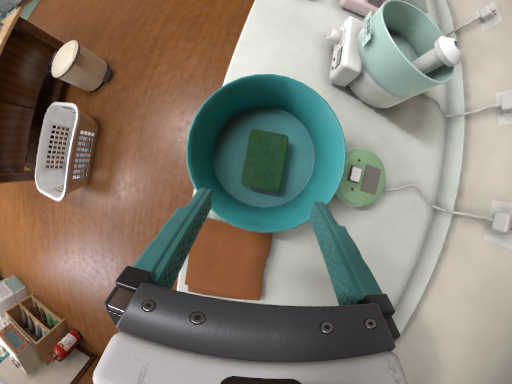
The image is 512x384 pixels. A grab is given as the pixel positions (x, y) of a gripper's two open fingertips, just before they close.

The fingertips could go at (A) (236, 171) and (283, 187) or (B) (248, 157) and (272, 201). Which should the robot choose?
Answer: A

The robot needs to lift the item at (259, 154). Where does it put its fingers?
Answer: [[237, 159], [288, 170]]

